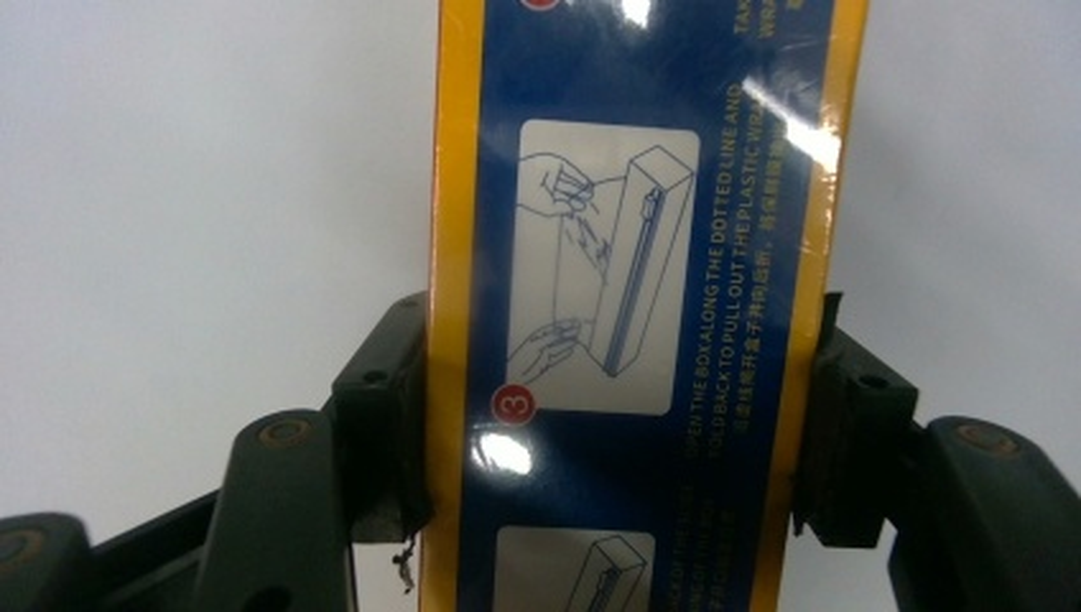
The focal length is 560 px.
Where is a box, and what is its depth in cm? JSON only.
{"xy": [641, 123], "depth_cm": 7.5}
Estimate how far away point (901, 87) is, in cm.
13.2
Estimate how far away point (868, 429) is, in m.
0.071
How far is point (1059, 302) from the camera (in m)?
0.140
